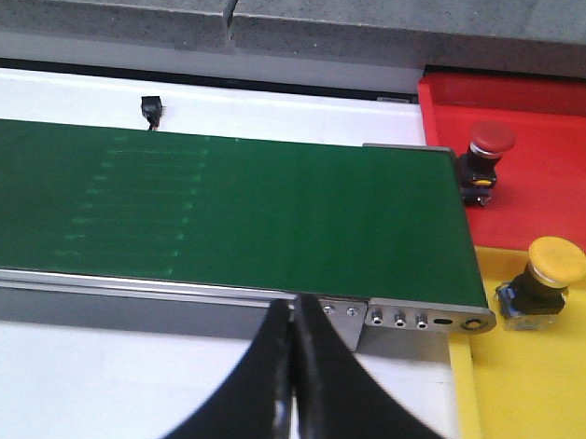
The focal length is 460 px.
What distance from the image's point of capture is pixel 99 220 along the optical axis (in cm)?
32.9

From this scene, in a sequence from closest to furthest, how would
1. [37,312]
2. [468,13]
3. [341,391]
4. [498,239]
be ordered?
[341,391], [37,312], [498,239], [468,13]

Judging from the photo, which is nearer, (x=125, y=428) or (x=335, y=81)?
(x=125, y=428)

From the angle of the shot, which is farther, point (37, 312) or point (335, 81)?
point (335, 81)

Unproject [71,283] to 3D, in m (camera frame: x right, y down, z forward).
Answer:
(-0.145, 0.042, 0.303)

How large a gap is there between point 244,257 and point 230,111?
0.27 metres

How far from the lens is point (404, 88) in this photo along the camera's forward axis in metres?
0.55

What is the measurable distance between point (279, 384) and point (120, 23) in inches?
20.55

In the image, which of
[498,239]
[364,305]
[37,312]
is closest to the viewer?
[364,305]

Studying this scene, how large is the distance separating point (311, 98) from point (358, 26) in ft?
0.34

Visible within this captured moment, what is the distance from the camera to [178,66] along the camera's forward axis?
0.55 metres

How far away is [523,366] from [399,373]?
0.09m

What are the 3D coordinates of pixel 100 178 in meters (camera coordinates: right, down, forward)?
(-0.149, -0.032, 0.355)

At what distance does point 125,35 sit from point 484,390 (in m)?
0.49

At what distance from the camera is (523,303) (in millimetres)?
340

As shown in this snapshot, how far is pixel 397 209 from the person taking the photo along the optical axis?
13.57 inches

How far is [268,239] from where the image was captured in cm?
32.3

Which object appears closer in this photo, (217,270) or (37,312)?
(217,270)

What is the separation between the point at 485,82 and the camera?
1.703 feet

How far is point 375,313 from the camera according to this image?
0.972 feet

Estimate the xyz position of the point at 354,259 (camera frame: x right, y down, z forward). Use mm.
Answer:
(42, 27, 314)

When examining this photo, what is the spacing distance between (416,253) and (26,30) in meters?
0.50

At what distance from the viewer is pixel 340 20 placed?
1.580ft
